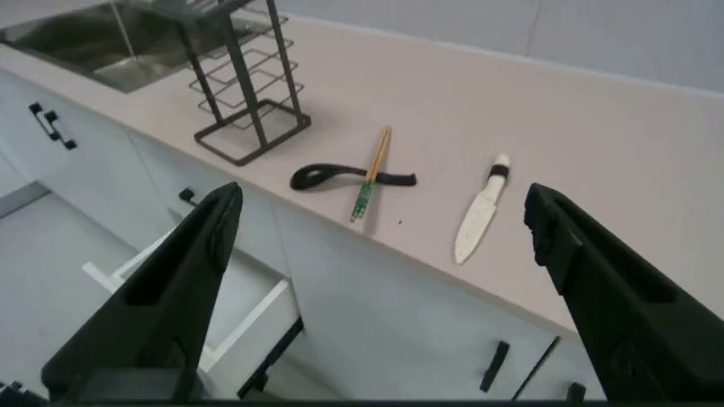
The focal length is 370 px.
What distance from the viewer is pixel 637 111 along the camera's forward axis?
613 mm

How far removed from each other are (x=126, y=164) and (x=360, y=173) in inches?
23.39

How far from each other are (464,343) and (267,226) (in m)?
0.33

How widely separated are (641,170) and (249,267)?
78.0 cm

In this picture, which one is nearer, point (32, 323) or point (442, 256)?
point (442, 256)

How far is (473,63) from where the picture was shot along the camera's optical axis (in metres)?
0.76

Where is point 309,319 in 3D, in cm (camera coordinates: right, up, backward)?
(-9.6, -22.6, -73.2)

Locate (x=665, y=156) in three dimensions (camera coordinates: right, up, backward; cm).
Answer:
(44.4, 7.2, -52.0)

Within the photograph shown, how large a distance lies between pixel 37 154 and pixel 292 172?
1296 mm

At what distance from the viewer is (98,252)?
138.4 cm

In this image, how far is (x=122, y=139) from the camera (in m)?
0.71

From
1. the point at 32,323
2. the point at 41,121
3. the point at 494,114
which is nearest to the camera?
the point at 494,114

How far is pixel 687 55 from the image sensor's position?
25.03 inches

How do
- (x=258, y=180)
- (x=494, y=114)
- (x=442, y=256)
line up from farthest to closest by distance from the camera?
(x=494, y=114)
(x=258, y=180)
(x=442, y=256)

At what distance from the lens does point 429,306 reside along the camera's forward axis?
0.46 metres

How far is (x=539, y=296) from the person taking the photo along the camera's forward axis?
35.5 cm

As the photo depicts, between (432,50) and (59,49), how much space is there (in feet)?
3.67

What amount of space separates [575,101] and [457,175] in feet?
1.07

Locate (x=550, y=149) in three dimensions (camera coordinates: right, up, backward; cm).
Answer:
(28.3, 8.3, -53.4)

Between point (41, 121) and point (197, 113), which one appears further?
point (41, 121)

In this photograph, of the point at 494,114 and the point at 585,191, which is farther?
the point at 494,114

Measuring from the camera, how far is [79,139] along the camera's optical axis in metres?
0.87

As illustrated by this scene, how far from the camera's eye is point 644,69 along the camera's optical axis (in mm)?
679
